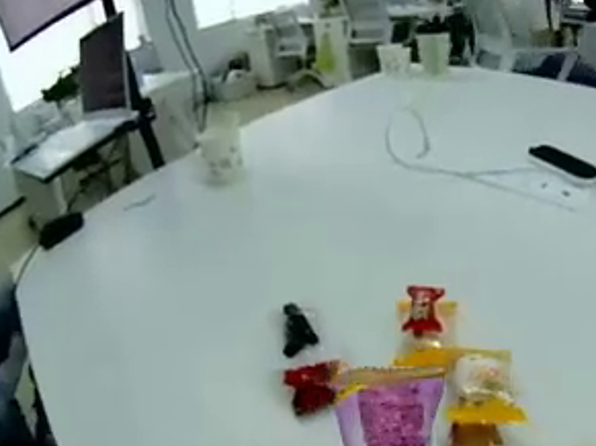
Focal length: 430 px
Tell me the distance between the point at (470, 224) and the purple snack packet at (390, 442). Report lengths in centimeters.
37.7
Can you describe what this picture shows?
A large white table in an office holds several wrapped snacks near the front, with a few cups and a cable farther back, and chairs and desks beyond it.
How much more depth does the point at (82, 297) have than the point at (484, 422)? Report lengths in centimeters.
30.6
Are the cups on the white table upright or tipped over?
Upright
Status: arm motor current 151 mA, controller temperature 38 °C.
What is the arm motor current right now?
151 mA
